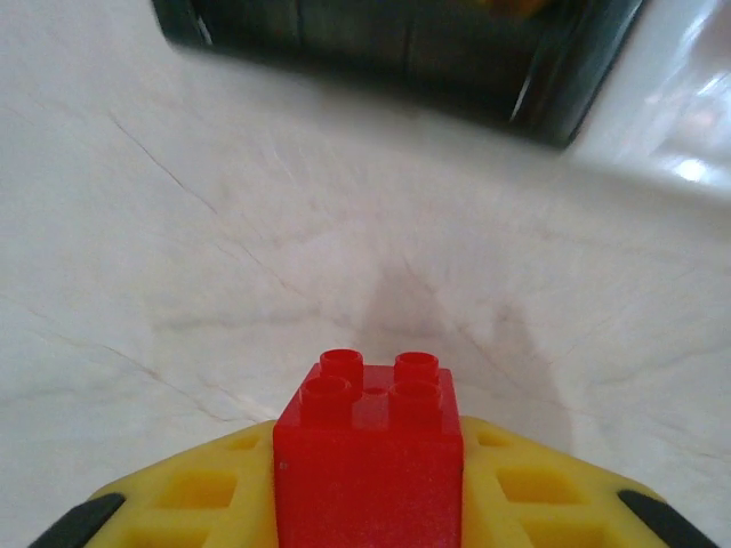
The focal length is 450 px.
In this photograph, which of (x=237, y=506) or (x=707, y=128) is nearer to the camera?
(x=237, y=506)

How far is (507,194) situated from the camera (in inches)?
5.55

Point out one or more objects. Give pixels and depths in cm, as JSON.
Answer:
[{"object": "red lego", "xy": [368, 451], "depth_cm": 7.3}, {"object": "black container", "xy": [387, 45], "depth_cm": 11.1}]

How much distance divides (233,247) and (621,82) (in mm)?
135

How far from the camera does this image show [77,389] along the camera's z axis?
17.8cm

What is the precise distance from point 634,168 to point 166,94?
0.162 m

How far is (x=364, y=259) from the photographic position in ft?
0.496

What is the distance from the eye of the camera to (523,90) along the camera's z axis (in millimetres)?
104

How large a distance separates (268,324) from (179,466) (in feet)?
0.294

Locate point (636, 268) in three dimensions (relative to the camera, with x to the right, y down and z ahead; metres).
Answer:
(0.083, -0.002, 0.133)

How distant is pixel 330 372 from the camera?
9.7cm

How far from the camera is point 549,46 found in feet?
0.311

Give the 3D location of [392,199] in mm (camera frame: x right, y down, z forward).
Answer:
(11, -25, 149)

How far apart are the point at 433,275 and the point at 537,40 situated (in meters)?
0.073

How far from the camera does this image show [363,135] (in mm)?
151

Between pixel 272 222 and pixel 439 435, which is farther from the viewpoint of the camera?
pixel 272 222

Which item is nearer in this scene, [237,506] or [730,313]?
[237,506]

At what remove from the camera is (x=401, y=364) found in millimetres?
97
